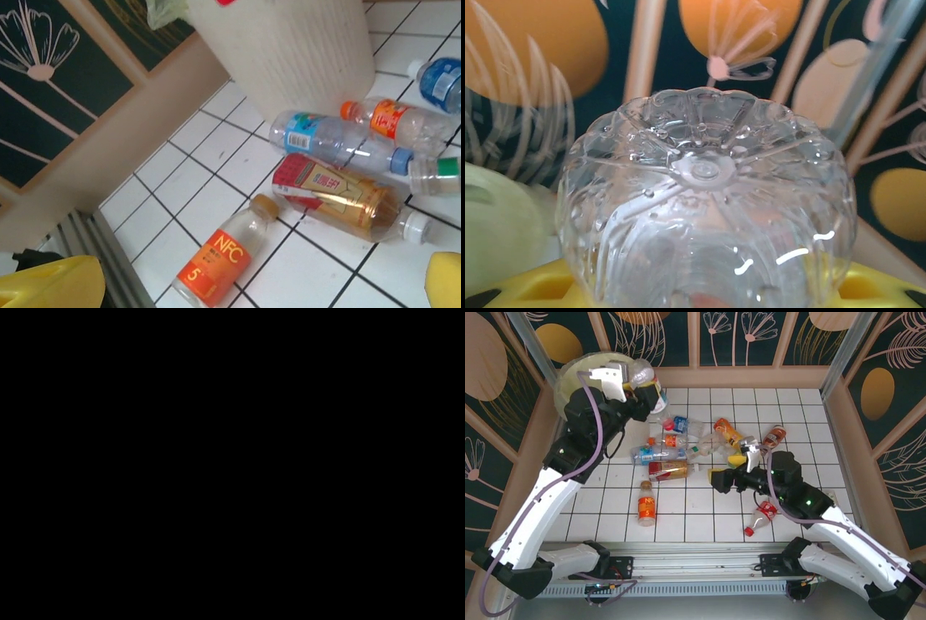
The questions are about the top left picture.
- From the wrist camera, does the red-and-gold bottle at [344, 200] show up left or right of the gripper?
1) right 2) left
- 1) right
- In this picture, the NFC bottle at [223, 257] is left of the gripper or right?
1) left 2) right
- 1) left
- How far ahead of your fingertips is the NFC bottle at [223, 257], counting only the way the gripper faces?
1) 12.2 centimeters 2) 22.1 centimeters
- 2) 22.1 centimeters
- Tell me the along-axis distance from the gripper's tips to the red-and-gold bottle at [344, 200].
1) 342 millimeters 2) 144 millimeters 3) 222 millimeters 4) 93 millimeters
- 3) 222 millimeters
